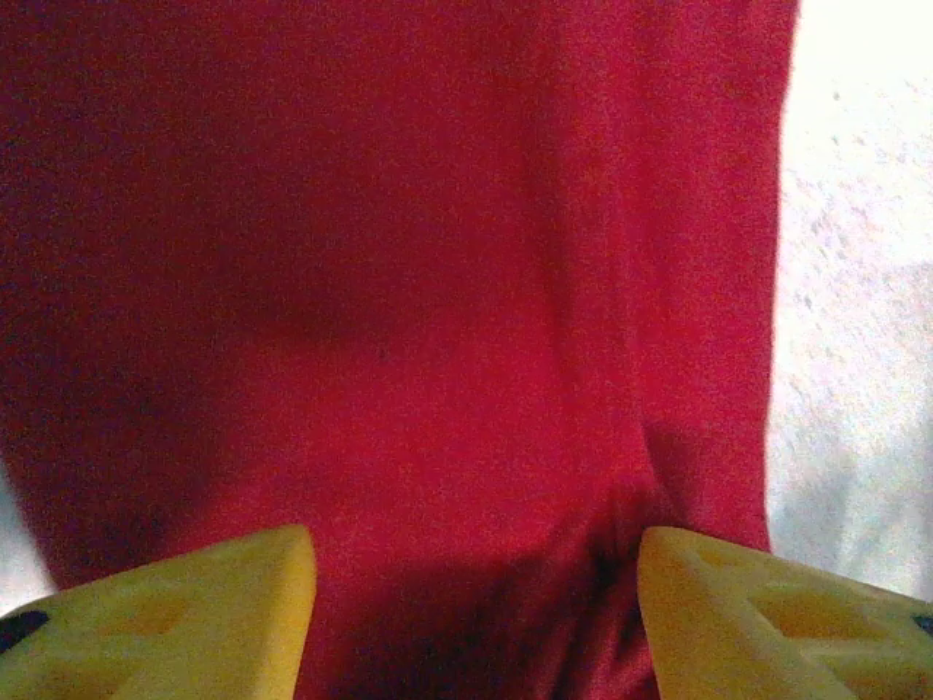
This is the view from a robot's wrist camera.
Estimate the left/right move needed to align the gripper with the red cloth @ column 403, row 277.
16mm left
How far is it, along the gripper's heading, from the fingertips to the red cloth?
about 49mm
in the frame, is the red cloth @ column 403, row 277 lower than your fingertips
no
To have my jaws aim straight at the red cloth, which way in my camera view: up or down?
up
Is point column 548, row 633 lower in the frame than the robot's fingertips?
yes
